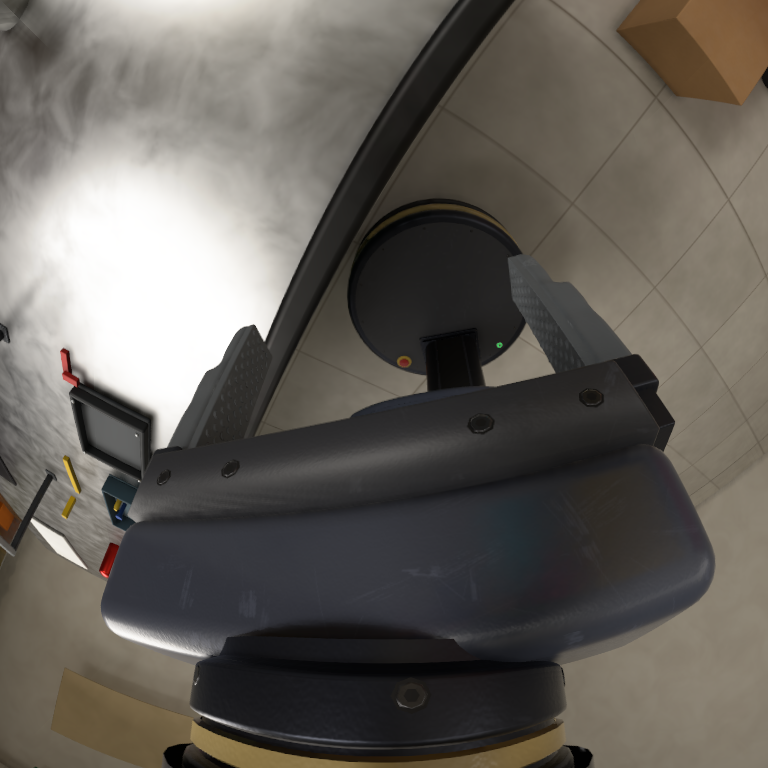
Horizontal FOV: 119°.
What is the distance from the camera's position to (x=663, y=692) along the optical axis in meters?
1.743

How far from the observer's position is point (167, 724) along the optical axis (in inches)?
73.63

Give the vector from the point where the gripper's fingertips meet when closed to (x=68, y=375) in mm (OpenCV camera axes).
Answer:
(-417, 21, 211)

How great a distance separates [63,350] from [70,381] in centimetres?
4.5

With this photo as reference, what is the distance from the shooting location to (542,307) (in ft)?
0.353

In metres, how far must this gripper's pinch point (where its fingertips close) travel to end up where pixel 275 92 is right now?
0.188

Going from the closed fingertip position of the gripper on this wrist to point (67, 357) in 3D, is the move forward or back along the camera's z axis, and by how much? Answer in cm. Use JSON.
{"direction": "forward", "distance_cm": 20.0}

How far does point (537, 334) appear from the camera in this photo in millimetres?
119

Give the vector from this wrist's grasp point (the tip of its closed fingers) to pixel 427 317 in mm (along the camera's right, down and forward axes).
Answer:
(136, -174, 973)

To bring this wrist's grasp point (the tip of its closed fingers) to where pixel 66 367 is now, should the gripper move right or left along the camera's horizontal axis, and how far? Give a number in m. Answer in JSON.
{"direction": "left", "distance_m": 0.419}

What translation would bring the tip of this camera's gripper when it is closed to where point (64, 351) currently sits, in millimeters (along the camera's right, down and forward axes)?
(-408, -10, 195)

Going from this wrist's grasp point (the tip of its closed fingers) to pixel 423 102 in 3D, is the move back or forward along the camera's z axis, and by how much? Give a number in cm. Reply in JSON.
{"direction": "forward", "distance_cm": 3.4}

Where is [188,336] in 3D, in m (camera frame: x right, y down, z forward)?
(-0.197, -0.048, 0.334)

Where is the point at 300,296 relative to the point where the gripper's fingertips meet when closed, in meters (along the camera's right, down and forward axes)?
(-0.066, -0.039, 0.136)

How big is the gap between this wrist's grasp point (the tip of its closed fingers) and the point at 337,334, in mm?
1364

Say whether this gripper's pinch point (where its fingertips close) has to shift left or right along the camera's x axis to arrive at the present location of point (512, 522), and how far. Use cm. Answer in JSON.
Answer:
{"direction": "right", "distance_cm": 1.9}

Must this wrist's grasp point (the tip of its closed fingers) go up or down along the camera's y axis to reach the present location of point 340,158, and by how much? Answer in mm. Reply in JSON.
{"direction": "up", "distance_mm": 126}

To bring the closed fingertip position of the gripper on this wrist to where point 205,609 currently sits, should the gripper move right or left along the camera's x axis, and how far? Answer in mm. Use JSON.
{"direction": "left", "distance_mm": 27}
